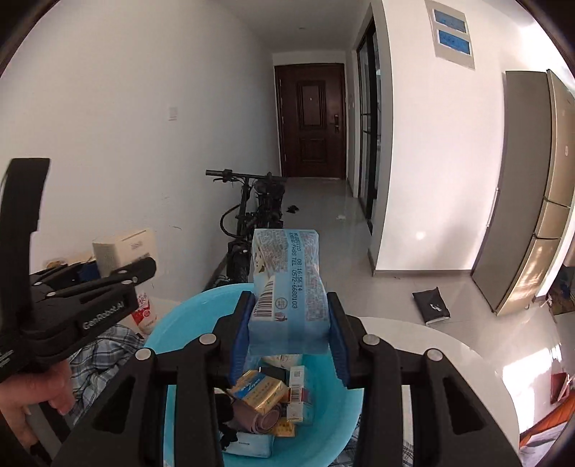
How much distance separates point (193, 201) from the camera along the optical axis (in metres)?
1.375

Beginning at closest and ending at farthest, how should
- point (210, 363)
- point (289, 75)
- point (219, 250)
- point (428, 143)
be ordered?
1. point (210, 363)
2. point (428, 143)
3. point (219, 250)
4. point (289, 75)

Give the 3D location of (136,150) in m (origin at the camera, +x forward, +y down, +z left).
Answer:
(0.806, -0.429, 0.712)

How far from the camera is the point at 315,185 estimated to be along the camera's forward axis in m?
3.693

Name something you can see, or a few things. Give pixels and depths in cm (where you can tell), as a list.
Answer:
- light blue tissue pack [288,287]: 10.6 cm
- gold pack [261,393]: 22.7 cm
- white round table [470,370]

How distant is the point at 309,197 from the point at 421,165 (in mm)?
2134

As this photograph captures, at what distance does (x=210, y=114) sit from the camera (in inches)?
55.58

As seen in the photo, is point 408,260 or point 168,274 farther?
point 408,260

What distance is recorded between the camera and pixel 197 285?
4.784 ft

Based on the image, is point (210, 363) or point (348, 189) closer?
point (210, 363)

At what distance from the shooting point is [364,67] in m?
1.872

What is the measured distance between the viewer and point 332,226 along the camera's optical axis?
2.394 meters

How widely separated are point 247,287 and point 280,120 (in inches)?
154.81

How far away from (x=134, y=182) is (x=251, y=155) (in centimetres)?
179.1

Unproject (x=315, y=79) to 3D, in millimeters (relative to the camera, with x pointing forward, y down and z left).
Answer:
(3044, -2786, -497)

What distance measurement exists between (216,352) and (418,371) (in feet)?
0.241

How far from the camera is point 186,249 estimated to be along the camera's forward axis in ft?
4.334

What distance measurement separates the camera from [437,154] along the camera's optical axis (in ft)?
3.559
